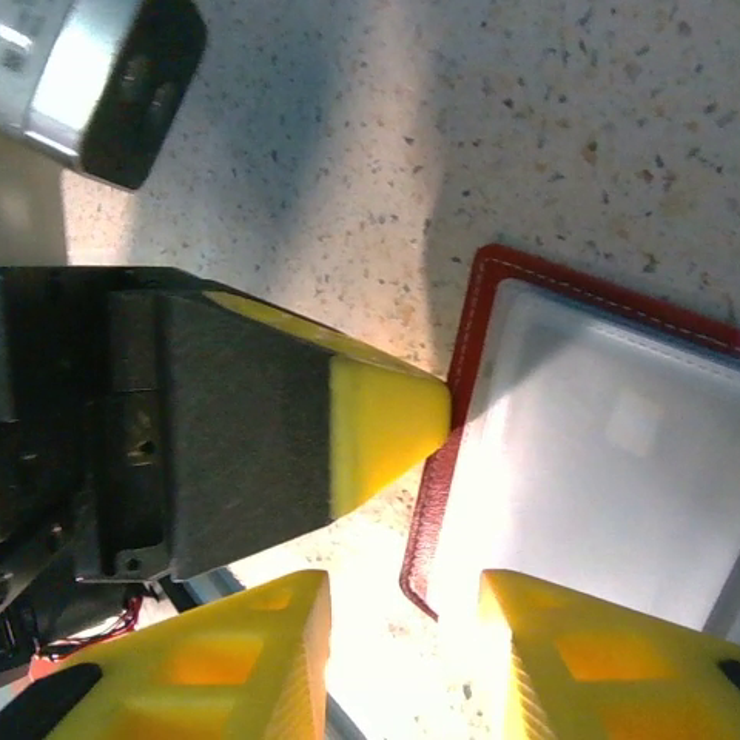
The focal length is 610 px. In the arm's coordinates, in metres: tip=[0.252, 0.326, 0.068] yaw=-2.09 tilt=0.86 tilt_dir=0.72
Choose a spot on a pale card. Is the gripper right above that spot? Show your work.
Pale card: at (625, 463)
Spot straight below the gripper: (567, 513)
Offset right in the image ≈ 0.012 m
Offset up in the image ≈ 0.014 m
Image right, in the arm's axes = (cos(yaw), sin(yaw)) = (cos(-2.09), sin(-2.09)) = (-0.496, -0.868)
Image up, in the arm's axes = (-sin(yaw), cos(yaw)) = (0.868, -0.496)
Move = offset right × image right + offset up × image up = 0.012 × (-0.496, -0.868) + 0.014 × (0.868, -0.496) = (0.006, -0.017) m
Target = tip + move = (0.252, 0.326) + (0.006, -0.017) = (0.258, 0.309) m
Distance to move = √(0.006² + (-0.017)²) = 0.018 m
Lined up (within 0.02 m)? 0.018 < 0.02, so yes
